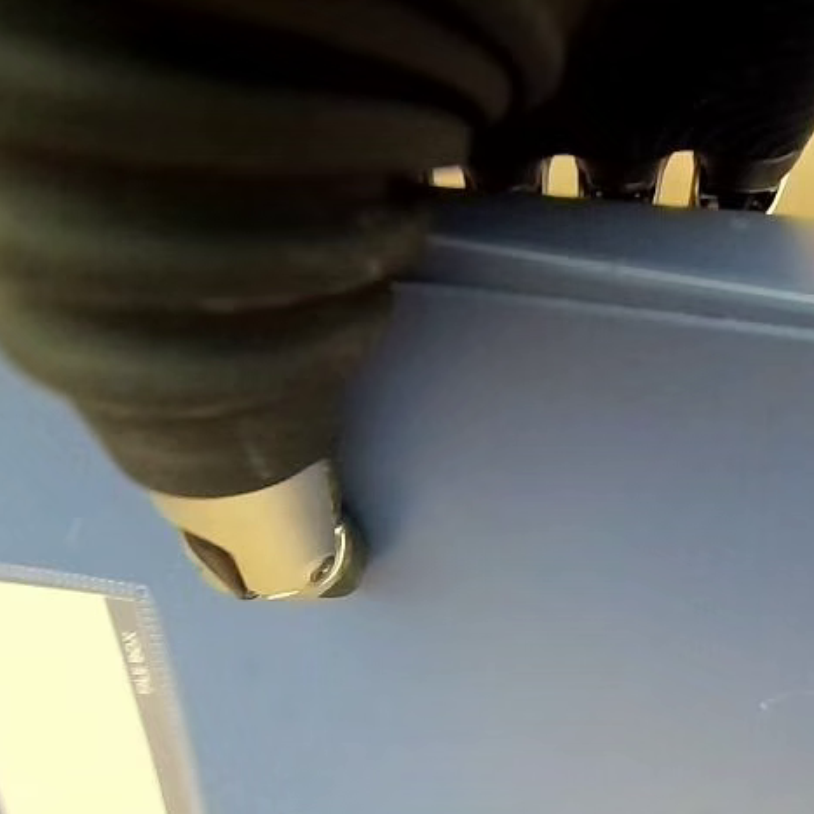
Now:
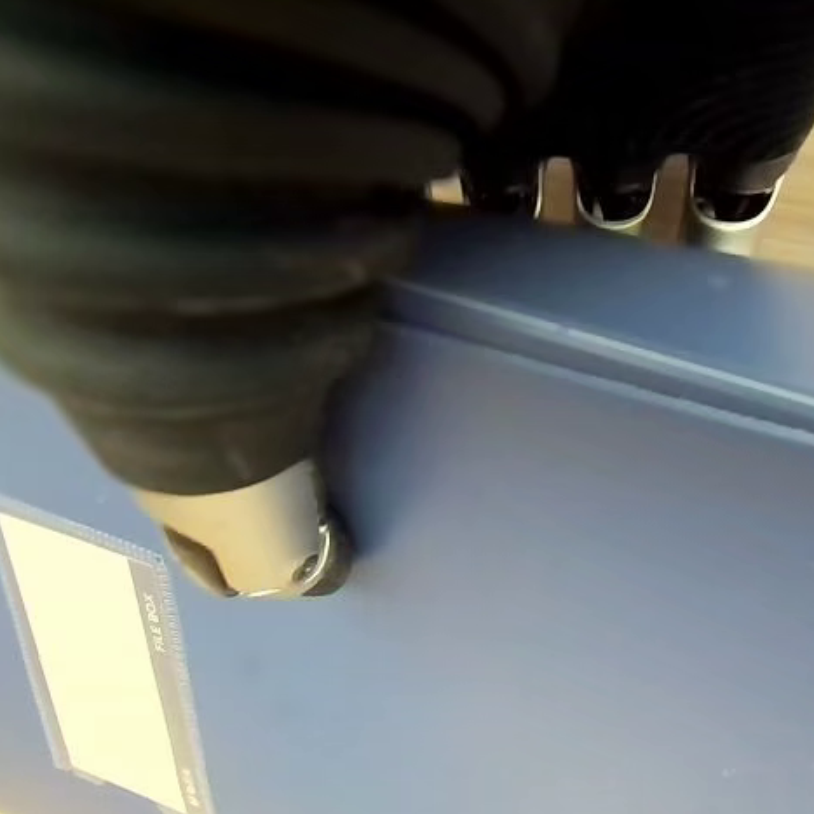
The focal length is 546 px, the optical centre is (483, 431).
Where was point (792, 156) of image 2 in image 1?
on the gripper
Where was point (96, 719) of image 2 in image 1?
hidden
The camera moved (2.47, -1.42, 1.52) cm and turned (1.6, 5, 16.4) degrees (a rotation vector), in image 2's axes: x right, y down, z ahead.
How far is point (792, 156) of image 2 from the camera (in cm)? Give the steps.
Match in image 1: it moves with the camera, so can't triangulate
Depth: about 7.7 cm
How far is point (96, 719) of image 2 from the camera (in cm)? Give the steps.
Match in image 1: hidden, so can't triangulate
Depth: about 15.7 cm
